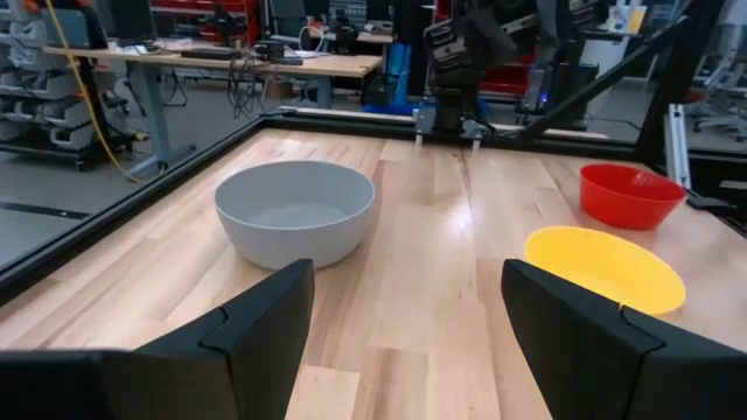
claw tip to the grey bowl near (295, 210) distance (inches) ... 13.9
